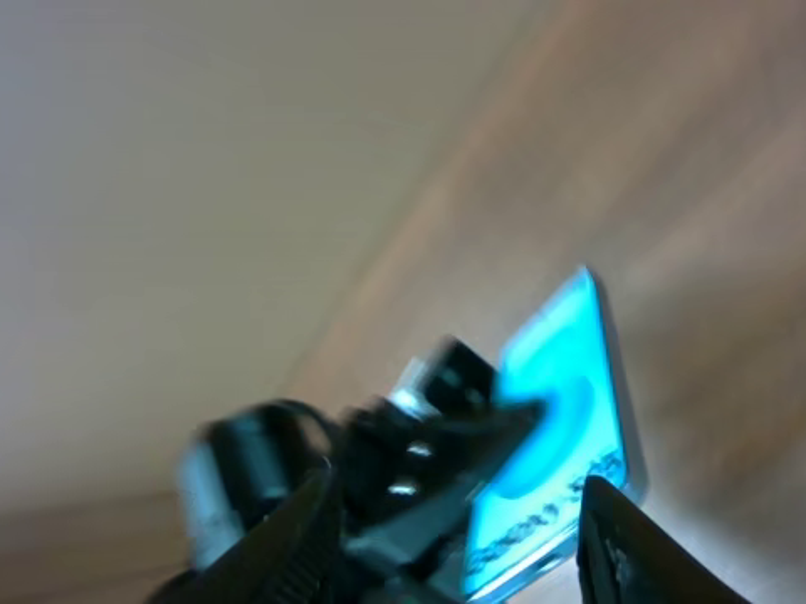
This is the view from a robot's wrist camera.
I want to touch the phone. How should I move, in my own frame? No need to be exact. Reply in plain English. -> Relative to the jaws and in their own frame, the phone is 1 inch right, 3 inches down and 2 inches forward.
